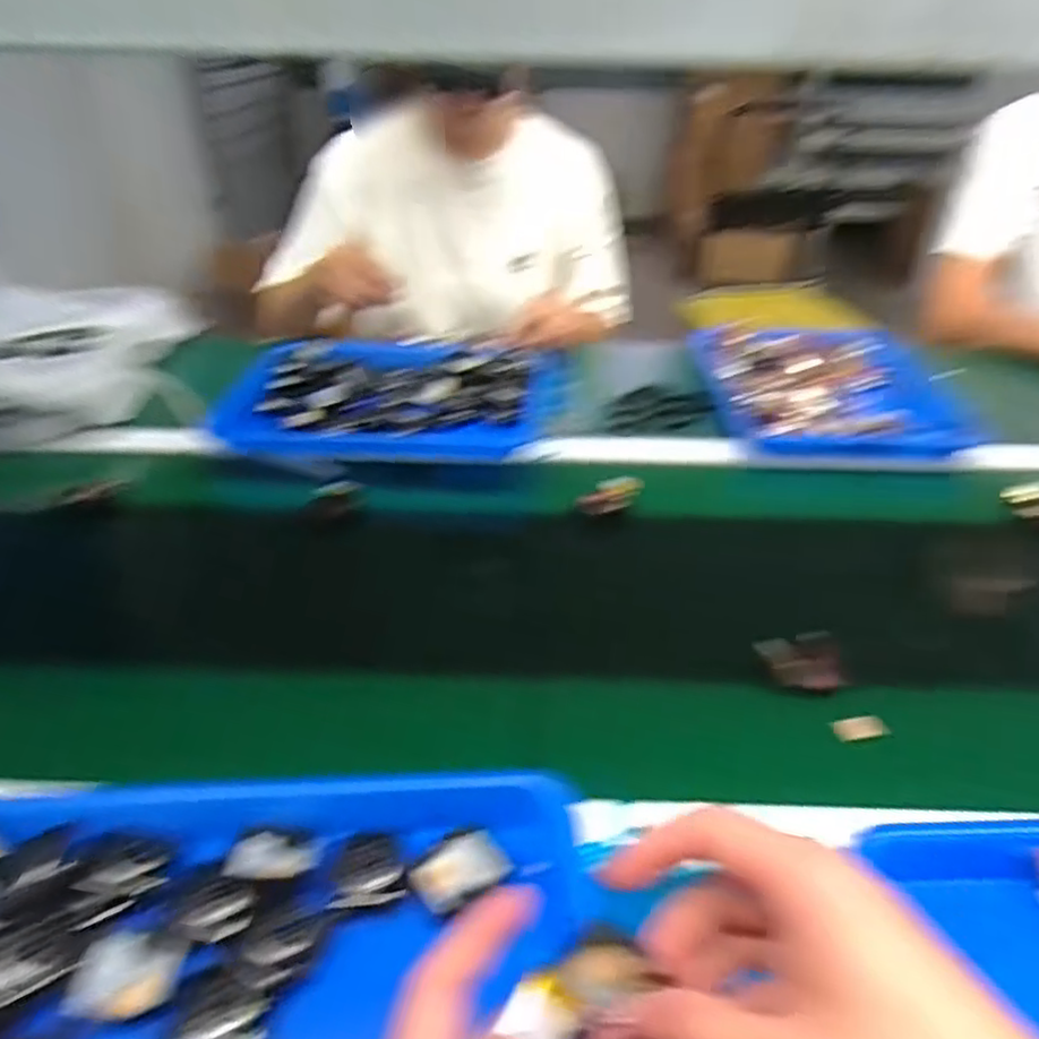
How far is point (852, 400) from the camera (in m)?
0.858
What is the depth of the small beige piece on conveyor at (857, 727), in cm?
48.5
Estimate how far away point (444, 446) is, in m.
0.811
